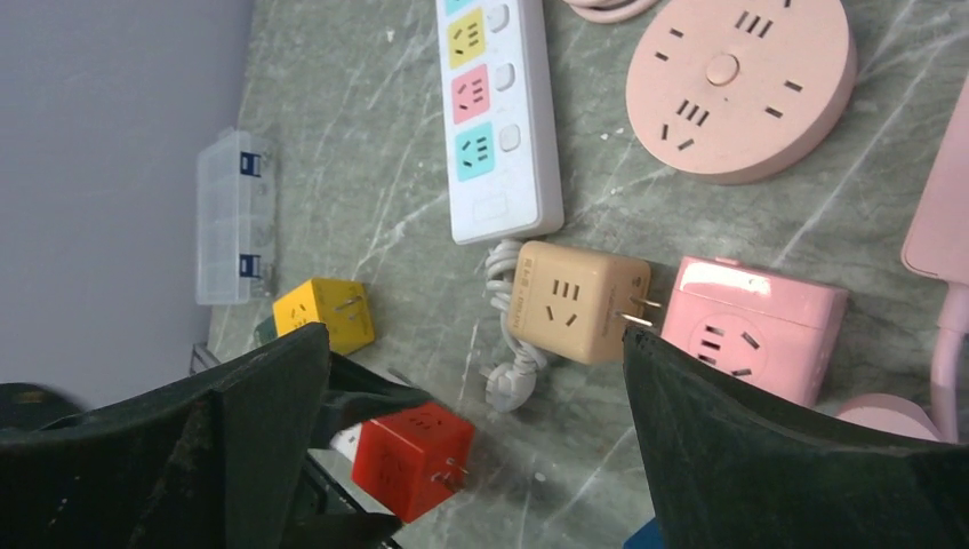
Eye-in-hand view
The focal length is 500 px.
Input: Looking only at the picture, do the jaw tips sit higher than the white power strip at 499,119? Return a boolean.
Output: False.
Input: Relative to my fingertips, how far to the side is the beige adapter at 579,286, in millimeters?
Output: Something like 49 millimeters to the right.
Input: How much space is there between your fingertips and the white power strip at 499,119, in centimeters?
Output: About 21.4 centimeters from the white power strip at 499,119.
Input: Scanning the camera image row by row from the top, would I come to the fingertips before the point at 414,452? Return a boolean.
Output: True.
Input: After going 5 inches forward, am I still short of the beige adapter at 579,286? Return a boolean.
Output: false
